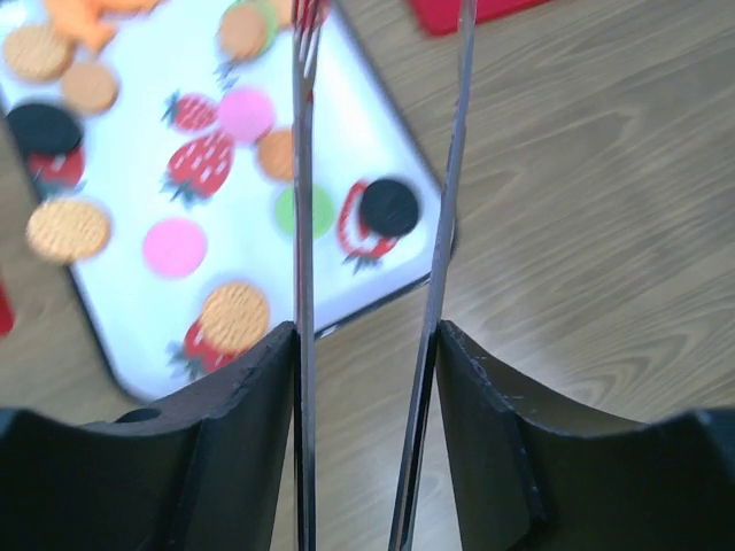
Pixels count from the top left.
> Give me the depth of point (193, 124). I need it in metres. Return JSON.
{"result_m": 0.35}
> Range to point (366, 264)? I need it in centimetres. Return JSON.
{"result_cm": 33}
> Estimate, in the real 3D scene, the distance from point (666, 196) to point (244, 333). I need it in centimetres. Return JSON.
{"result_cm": 34}
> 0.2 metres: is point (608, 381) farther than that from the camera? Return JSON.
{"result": true}
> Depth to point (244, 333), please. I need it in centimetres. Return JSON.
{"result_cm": 31}
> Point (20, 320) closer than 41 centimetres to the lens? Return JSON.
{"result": true}
